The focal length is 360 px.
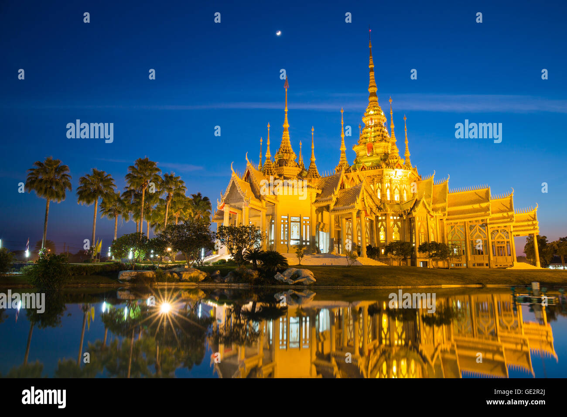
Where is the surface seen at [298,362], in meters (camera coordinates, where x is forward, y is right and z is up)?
(6.77, 0.29, -2.94)

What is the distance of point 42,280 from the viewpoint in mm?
21016

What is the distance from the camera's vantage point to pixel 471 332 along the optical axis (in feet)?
32.4

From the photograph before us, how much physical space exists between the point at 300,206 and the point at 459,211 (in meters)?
23.0

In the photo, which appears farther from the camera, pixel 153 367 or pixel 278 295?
pixel 278 295

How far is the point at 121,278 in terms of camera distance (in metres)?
27.1

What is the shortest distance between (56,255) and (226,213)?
21.9m

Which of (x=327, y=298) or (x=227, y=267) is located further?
(x=227, y=267)

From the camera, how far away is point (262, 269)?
28.0 m

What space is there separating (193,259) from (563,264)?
206ft

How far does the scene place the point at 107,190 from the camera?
42.3 metres

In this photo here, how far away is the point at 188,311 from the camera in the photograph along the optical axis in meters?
13.4

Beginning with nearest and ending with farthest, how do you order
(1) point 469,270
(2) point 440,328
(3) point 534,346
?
(3) point 534,346 → (2) point 440,328 → (1) point 469,270

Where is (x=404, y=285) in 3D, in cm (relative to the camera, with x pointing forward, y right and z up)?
(2798, 956, -606)

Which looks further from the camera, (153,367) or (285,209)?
(285,209)

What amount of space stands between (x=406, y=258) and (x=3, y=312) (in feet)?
132

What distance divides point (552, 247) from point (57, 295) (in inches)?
2744

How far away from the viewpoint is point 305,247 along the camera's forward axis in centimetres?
4122

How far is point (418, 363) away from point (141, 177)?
1570 inches

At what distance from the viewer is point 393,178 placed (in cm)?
5300

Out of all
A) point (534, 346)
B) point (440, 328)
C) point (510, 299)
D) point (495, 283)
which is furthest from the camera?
point (495, 283)

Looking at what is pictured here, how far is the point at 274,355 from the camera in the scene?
283 inches
